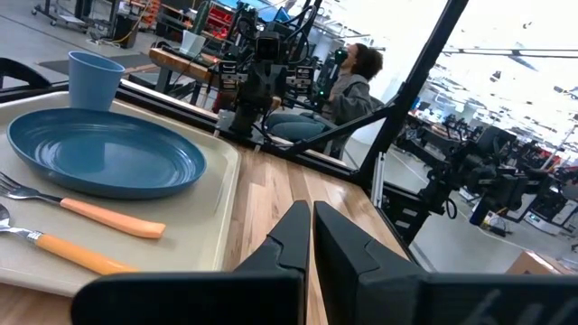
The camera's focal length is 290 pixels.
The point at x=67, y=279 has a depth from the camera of 10 inches.
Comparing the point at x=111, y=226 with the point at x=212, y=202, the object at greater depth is the point at x=212, y=202.
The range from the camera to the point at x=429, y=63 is 28 inches.
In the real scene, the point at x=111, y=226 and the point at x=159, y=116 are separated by 17 inches, point to point.
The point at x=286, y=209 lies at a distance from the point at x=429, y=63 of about 20 inches.
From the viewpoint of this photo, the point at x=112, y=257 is 11 inches away.
